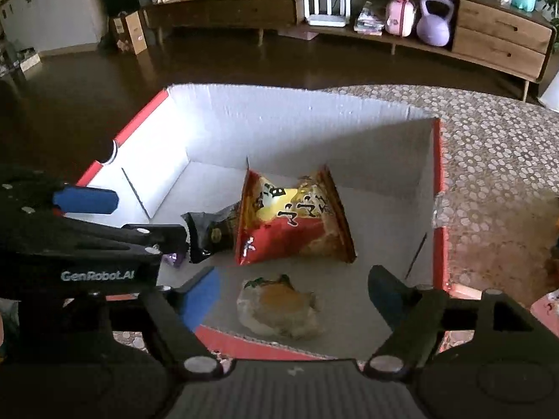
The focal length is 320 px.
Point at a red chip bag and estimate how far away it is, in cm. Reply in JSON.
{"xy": [282, 221], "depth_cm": 24.4}
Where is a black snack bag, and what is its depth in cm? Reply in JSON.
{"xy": [211, 231], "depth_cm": 28.1}
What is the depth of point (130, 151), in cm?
27.6
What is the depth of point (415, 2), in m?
1.308
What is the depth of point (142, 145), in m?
0.292
